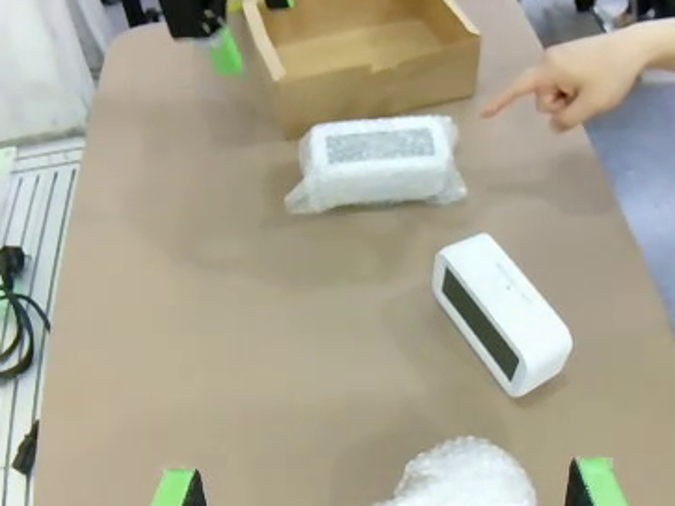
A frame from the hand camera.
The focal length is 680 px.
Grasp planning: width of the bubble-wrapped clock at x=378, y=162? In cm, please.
9.0cm wide.
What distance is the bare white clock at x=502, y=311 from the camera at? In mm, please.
It's about 538mm away.
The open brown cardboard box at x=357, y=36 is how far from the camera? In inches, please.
I'd estimate 34.4in.
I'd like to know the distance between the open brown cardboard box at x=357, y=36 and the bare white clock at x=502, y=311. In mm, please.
They're about 508mm apart.
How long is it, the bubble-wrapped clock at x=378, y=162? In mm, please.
close to 152mm
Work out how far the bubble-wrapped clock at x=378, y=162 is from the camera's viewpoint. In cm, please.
The bubble-wrapped clock at x=378, y=162 sits about 65.8cm away.
